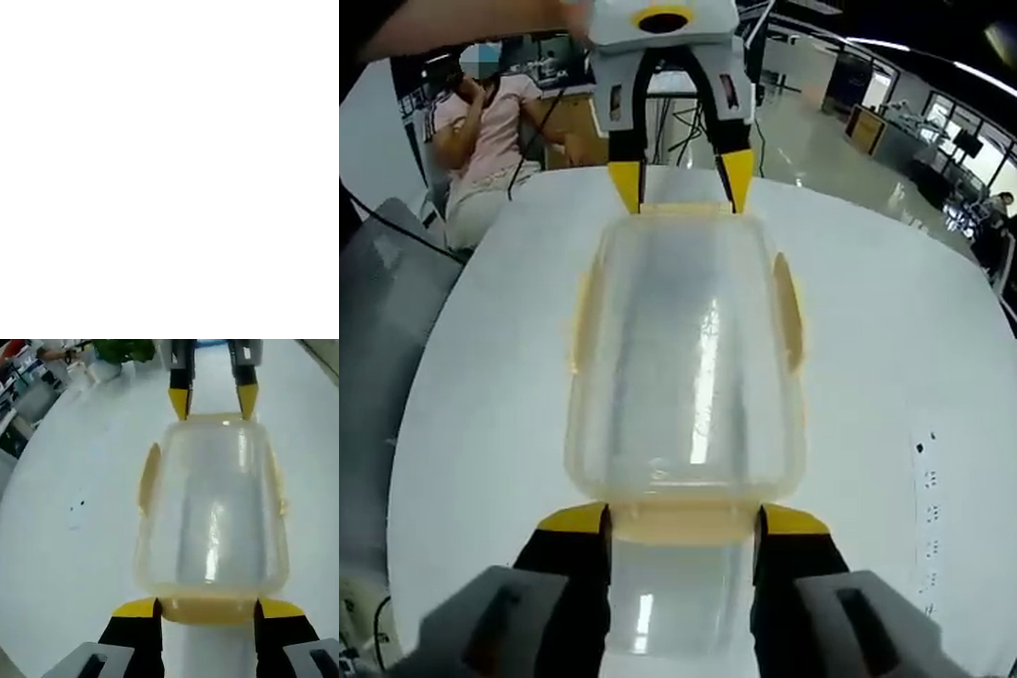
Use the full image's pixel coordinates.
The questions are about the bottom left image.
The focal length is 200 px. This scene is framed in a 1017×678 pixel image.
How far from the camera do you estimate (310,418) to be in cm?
28.3

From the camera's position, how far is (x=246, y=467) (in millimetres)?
215

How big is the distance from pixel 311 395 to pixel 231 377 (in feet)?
0.70

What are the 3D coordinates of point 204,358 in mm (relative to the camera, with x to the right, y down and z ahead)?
(91, -496, 501)

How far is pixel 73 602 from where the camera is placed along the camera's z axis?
29.9 centimetres

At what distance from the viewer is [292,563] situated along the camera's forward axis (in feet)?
0.69

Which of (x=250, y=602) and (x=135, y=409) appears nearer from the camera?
(x=250, y=602)

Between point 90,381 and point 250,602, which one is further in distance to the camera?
point 90,381

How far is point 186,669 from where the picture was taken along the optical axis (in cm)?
19.9

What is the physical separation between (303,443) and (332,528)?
16.0cm

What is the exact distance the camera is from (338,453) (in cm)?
23.7

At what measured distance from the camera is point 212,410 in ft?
1.21

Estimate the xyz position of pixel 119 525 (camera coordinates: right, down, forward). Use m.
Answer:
(-0.086, 0.028, 0.325)

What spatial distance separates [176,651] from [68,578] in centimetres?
23.5

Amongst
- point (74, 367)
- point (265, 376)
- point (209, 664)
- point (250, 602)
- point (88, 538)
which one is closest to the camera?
point (250, 602)

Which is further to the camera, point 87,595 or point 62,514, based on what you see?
point 62,514

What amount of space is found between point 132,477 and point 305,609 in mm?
350

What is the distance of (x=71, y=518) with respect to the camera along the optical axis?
37.7 centimetres

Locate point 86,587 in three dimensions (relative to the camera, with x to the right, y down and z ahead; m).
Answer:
(-0.151, 0.136, 0.300)

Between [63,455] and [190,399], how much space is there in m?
0.46

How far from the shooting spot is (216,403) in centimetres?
37.5

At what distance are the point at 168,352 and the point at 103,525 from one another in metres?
0.28

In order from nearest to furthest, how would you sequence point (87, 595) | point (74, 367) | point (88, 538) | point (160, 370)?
point (87, 595) → point (88, 538) → point (160, 370) → point (74, 367)
